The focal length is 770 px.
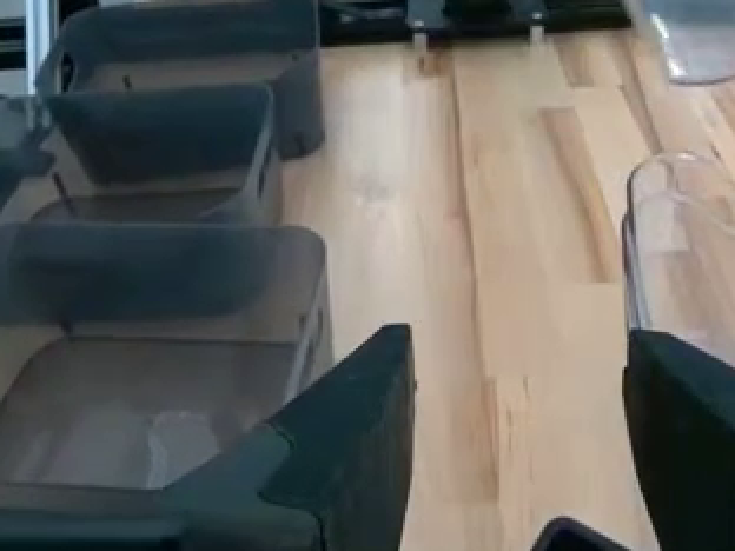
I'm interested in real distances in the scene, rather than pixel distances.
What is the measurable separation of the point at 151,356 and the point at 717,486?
0.411 meters

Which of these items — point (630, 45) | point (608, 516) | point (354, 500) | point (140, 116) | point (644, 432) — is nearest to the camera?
point (354, 500)

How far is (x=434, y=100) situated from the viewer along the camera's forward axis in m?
0.627

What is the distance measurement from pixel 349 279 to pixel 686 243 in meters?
0.216

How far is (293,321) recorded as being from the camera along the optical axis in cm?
43.8

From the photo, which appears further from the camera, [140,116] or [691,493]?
[140,116]

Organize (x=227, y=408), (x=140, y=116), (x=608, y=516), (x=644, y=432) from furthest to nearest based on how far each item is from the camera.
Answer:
(x=140, y=116)
(x=227, y=408)
(x=608, y=516)
(x=644, y=432)

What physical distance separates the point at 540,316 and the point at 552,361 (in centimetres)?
3.4

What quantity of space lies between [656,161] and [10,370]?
436 mm

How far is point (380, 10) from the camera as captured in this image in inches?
28.17

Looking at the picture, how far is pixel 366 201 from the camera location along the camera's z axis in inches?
21.25

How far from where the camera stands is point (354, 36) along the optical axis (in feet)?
2.352

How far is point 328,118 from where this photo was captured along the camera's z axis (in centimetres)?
62.3

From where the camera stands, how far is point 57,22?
68.7cm

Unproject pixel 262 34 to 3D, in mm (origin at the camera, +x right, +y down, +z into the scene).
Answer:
(-88, -206, 650)

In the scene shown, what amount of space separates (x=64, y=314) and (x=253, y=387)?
12.3cm

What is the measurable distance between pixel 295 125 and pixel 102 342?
0.204 metres

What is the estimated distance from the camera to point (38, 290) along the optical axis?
452 mm

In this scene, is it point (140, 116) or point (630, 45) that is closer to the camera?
point (140, 116)

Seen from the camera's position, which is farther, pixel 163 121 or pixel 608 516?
pixel 163 121

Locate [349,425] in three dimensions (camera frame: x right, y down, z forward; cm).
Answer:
(-0.1, 1.4, 7.5)

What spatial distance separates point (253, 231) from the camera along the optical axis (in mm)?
398

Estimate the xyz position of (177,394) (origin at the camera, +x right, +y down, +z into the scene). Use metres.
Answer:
(-0.101, 0.064, 0.433)
